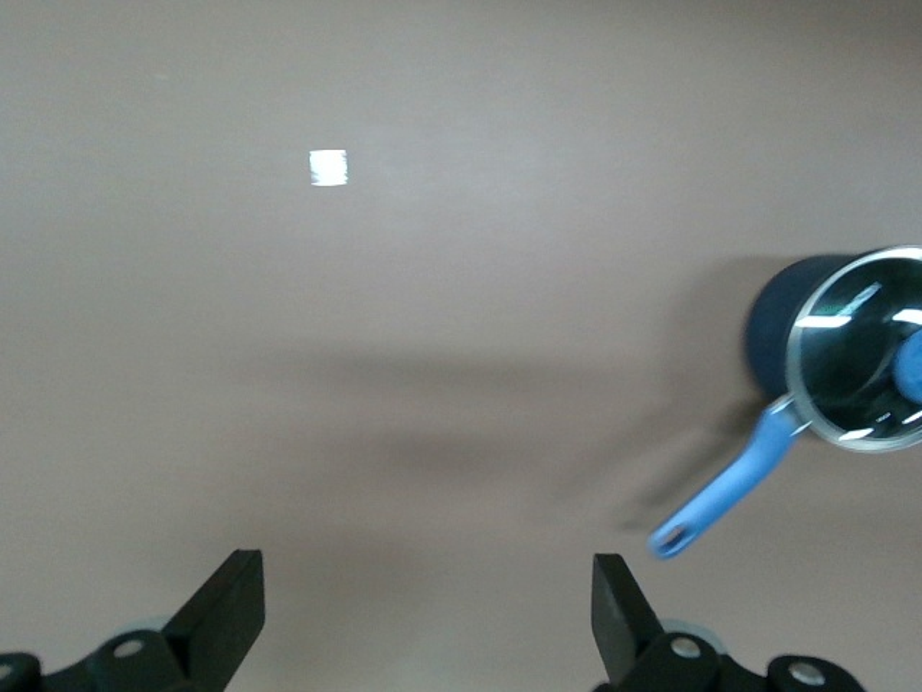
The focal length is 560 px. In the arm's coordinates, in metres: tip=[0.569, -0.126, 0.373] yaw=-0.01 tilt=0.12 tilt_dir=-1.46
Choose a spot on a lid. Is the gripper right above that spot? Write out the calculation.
Lid: at (853, 353)
Spot straight below the gripper: (448, 335)
Offset right in the image ≈ 0.332 m
Offset up in the image ≈ -0.008 m
Image right, in the arm's axes = (cos(yaw), sin(yaw)) = (cos(-0.01), sin(-0.01)) = (1.000, -0.010)
Image up, in the arm's axes = (-sin(yaw), cos(yaw)) = (0.010, 1.000)
Move = offset right · image right + offset up · image up = 0.332 · (1.000, -0.010) + (-0.008) · (0.010, 1.000) = (0.332, -0.011) m
Goal = tip + move = (0.569, -0.126) + (0.332, -0.011) = (0.901, -0.137) m
Length of the move = √(0.332² + (-0.011)²) = 0.332 m
Lined up (within 0.02 m)? 0.332 ≥ 0.02, so no
